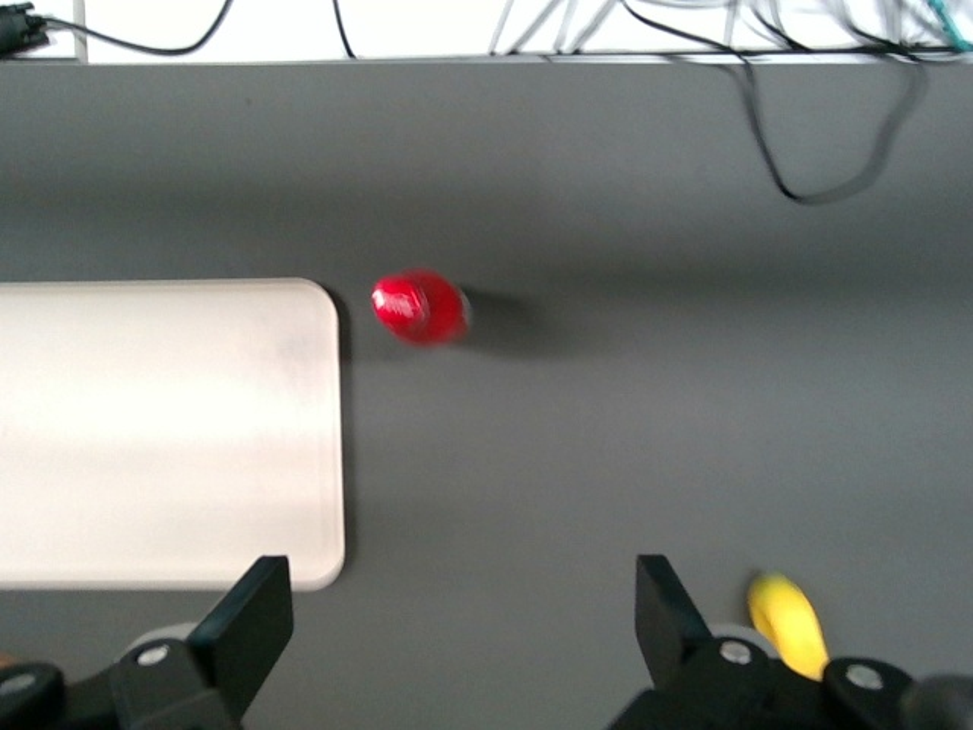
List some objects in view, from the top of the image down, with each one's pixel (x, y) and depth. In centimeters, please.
- red ball: [418, 306], 33.6 cm
- white rectangular tray: [157, 434], 52.0 cm
- yellow banana: [779, 609], 47.5 cm

